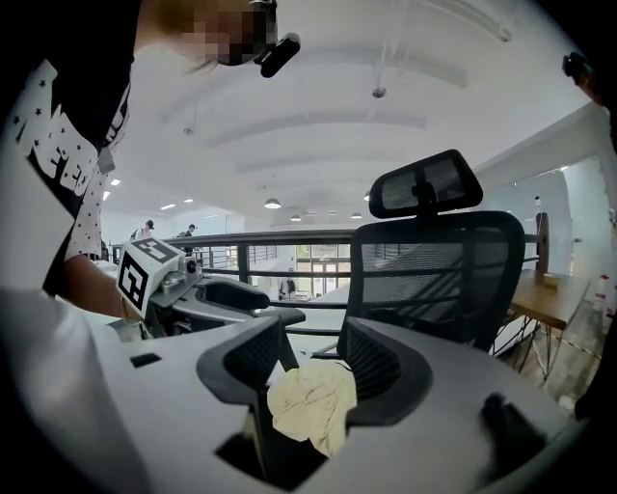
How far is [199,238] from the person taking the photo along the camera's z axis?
84.7 cm

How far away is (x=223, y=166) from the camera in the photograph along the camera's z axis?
150.69 inches

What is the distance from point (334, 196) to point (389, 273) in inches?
229.21

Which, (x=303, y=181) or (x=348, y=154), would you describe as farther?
(x=303, y=181)

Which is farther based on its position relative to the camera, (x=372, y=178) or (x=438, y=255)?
(x=372, y=178)

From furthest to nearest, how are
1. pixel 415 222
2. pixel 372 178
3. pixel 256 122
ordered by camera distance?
1. pixel 372 178
2. pixel 256 122
3. pixel 415 222

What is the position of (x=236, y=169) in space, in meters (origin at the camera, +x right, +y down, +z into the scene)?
(-2.560, -2.544, 4.104)

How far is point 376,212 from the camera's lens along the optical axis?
49.3cm

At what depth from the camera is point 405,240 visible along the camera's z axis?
404 millimetres

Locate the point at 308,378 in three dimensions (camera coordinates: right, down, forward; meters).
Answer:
(-0.019, 0.434, 0.380)

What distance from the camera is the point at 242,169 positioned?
4156 millimetres

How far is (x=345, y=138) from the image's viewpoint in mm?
3115

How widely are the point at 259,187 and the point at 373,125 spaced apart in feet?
14.343

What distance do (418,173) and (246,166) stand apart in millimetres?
4992

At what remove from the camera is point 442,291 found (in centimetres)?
28.3

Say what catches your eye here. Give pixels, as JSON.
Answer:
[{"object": "garment", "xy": [314, 400]}]

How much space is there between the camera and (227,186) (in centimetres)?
426.3

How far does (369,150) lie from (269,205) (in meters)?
3.337
